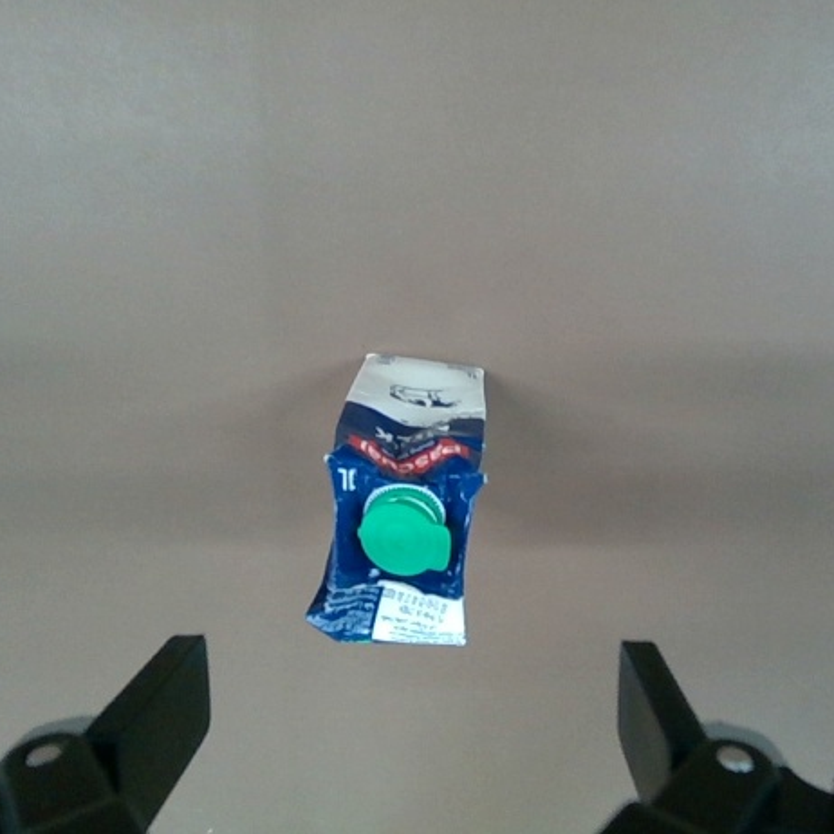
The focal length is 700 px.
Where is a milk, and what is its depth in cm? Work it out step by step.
Position in the image: (399, 511)
Endpoints: (332, 494), (472, 510)
Size in the image = √((472 - 332)² + (510 - 494)²) = 141 px
Physical size ≈ 5.4 cm
Distance from the camera = focal length × physical size / size in the image = 700 × 5.4 / 141 = 26.8 cm
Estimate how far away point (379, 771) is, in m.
0.53
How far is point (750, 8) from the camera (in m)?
0.39
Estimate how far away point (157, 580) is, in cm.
48.0
